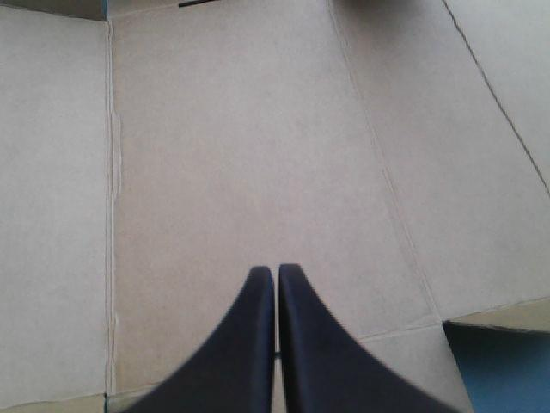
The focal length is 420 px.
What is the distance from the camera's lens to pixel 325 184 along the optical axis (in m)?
0.322

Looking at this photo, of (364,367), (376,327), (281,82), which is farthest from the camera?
(281,82)

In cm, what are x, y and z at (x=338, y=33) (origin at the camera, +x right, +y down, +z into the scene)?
(6.2, -14.2, 39.9)

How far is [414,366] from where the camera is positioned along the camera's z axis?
0.261 m

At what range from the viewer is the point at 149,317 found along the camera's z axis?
281 millimetres

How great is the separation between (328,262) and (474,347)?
0.102 metres

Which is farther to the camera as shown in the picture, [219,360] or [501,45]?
[501,45]

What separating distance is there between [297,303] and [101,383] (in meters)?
0.223

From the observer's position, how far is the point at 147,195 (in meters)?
0.324

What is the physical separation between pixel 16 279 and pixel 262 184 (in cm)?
18.3

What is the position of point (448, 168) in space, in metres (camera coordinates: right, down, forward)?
(0.135, -0.013, 0.326)

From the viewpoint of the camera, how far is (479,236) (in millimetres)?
298

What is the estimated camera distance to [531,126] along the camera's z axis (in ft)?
1.125

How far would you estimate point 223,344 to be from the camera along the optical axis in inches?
3.10

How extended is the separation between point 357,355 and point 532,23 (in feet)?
1.441

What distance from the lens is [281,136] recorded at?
345 millimetres

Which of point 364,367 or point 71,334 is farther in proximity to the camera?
point 71,334

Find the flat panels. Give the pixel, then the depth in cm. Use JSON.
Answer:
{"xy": [241, 155], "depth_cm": 33.8}
